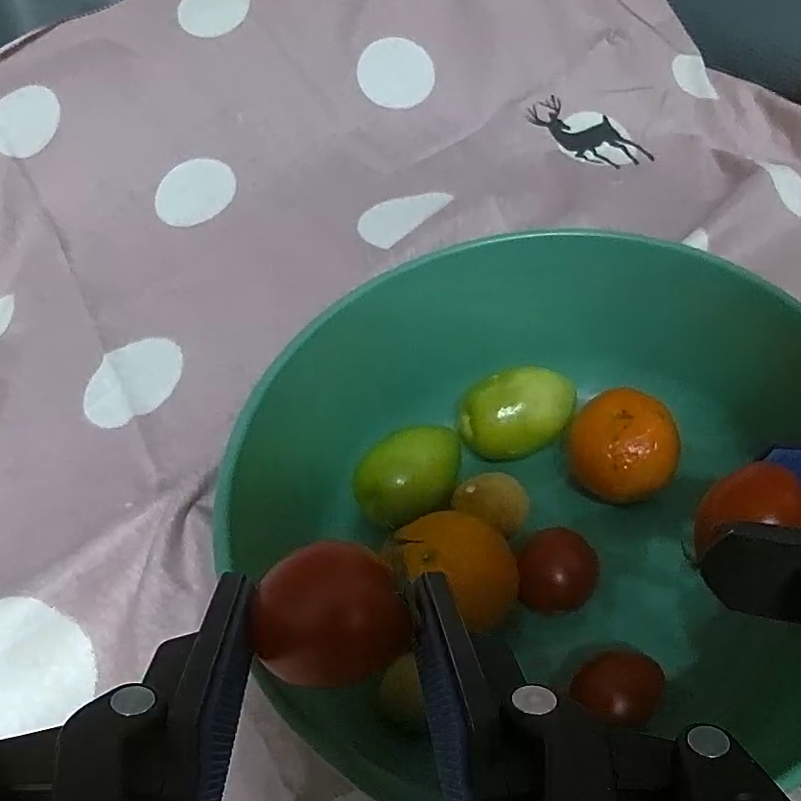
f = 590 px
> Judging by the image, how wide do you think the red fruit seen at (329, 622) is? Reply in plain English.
Approximately 29 mm.
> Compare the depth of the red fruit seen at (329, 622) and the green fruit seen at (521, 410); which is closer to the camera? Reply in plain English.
The red fruit.
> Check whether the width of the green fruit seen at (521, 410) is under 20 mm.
no
